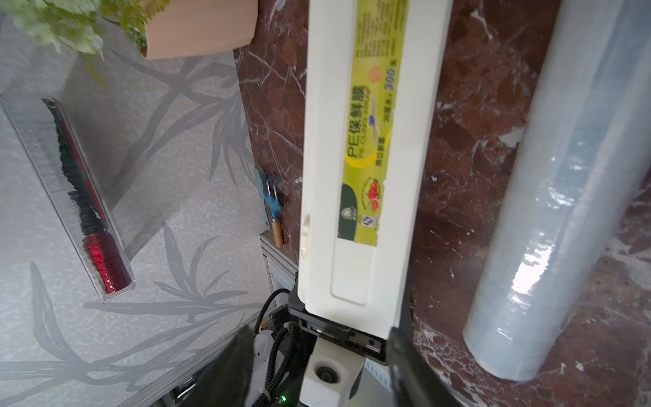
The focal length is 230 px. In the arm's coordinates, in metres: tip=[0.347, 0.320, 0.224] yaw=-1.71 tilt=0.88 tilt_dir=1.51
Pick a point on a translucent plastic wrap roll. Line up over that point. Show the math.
Translucent plastic wrap roll: at (584, 154)
Spot straight below the gripper: (503, 185)
Offset right in the image ~ 0.039 m
Offset up in the image ~ 0.049 m
Image right, in the arm's axes = (cos(yaw), sin(yaw)) = (cos(-1.71), sin(-1.71)) = (-0.139, -0.990)
Image up, in the arm's axes = (-sin(yaw), cos(yaw)) = (0.990, -0.139)
Move = offset right * image right + offset up * image up = 0.039 * (-0.139, -0.990) + 0.049 * (0.990, -0.139) = (0.043, -0.045) m
Target = tip + move = (0.347, 0.320) + (0.043, -0.045) = (0.390, 0.275) m
Length of the move = sqrt(0.043**2 + (-0.045)**2) = 0.062 m
Already lined up (within 0.02 m)? 0.062 >= 0.02, so no
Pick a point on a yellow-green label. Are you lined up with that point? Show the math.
Yellow-green label: at (380, 14)
Spot straight below the gripper: (503, 185)
Offset right in the image ~ -0.063 m
Offset up in the image ~ 0.114 m
Image right, in the arm's axes = (cos(yaw), sin(yaw)) = (cos(-1.71), sin(-1.71)) = (-0.139, -0.990)
Image up, in the arm's axes = (-sin(yaw), cos(yaw)) = (0.990, -0.139)
Move = offset right * image right + offset up * image up = -0.063 * (-0.139, -0.990) + 0.114 * (0.990, -0.139) = (0.122, 0.047) m
Target = tip + move = (0.347, 0.320) + (0.122, 0.047) = (0.469, 0.367) m
Length of the move = sqrt(0.122**2 + 0.047**2) = 0.131 m
Lined up (within 0.02 m)? 0.131 >= 0.02, so no
